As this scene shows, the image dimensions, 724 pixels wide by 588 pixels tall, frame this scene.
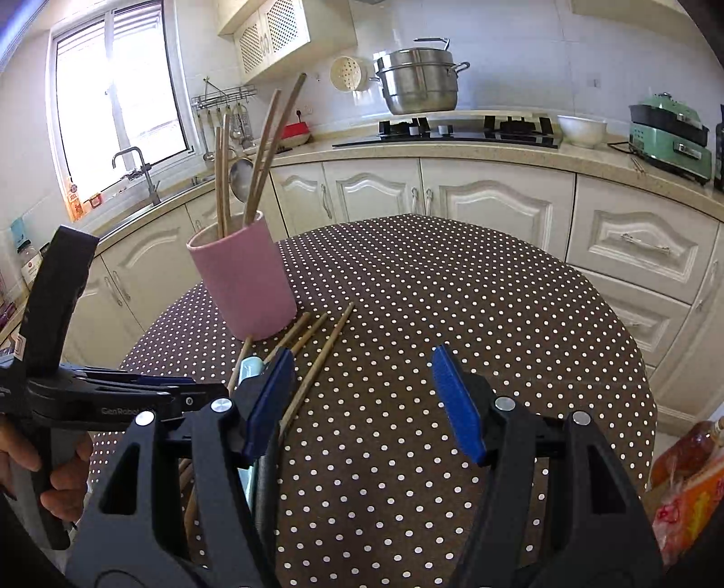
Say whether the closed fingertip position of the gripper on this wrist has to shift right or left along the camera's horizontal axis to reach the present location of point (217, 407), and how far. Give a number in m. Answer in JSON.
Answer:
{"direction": "left", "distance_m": 0.045}

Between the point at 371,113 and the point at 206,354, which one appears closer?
the point at 206,354

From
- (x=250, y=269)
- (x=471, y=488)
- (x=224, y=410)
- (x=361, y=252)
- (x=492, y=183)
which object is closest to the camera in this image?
(x=224, y=410)

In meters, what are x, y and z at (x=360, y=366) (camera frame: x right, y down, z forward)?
(-0.002, 0.069, 0.218)

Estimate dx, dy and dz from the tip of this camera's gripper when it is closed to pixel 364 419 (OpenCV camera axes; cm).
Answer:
(0.0, 5.9, 4.7)

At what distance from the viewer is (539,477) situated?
4.33 inches

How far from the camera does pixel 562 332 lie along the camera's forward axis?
0.643ft

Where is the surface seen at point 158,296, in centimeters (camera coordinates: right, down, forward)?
(-85.6, 6.7, 93.7)

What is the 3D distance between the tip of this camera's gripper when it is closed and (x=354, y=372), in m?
0.093

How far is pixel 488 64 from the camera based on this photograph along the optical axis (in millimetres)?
787

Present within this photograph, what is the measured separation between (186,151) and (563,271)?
189.6 cm

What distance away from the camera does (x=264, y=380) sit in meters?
0.089

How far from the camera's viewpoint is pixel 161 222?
34.92 inches

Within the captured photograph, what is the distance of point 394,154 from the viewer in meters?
0.723

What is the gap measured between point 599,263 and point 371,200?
69.7 cm

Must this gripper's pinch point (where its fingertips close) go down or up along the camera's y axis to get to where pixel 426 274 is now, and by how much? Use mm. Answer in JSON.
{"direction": "up", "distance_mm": 44}

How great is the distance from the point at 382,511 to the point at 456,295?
0.679 ft

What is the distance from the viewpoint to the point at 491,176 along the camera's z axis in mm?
576

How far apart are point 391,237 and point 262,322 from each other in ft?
0.740

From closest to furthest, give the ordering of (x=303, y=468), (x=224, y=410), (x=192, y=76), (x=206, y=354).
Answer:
(x=224, y=410), (x=303, y=468), (x=206, y=354), (x=192, y=76)

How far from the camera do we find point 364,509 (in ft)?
0.396

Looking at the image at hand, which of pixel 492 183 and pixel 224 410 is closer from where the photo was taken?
pixel 224 410

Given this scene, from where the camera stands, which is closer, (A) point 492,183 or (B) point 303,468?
(B) point 303,468

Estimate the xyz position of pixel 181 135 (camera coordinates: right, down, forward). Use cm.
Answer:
(-115.0, -91.9, 130.9)

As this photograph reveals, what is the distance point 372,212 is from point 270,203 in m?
0.596

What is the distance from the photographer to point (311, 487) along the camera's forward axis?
137 mm

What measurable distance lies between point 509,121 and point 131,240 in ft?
4.491
